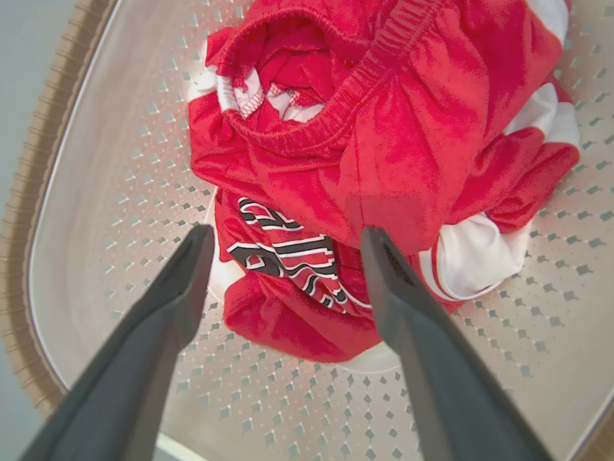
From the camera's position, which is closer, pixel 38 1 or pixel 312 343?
pixel 312 343

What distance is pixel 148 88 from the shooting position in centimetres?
17.2

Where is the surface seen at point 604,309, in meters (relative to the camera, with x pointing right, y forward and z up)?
(0.121, 0.156, -0.032)

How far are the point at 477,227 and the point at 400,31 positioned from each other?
115 millimetres

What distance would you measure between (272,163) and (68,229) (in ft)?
0.355

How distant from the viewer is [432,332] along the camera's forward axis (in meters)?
0.077

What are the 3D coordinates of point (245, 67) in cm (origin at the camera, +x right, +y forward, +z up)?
(-3.5, 20.2, 9.2)

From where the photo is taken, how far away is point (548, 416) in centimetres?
15.5

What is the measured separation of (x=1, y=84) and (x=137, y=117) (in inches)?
10.74

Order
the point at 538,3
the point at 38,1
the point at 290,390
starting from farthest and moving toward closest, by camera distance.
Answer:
1. the point at 38,1
2. the point at 290,390
3. the point at 538,3

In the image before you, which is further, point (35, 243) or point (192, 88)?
point (192, 88)

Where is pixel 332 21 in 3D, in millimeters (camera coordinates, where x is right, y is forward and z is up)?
(13, 178, 103)

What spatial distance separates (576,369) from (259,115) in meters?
0.191

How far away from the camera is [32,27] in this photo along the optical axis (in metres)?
0.314

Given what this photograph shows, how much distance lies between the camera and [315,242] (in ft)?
0.731

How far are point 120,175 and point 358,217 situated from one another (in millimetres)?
123

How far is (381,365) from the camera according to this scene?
26.9 cm

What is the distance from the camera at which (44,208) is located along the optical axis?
0.468 ft

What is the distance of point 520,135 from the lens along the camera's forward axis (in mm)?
198

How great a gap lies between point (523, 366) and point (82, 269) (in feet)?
0.714

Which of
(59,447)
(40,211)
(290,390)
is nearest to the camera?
(59,447)

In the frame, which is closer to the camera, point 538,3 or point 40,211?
point 40,211

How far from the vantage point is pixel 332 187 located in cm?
19.8
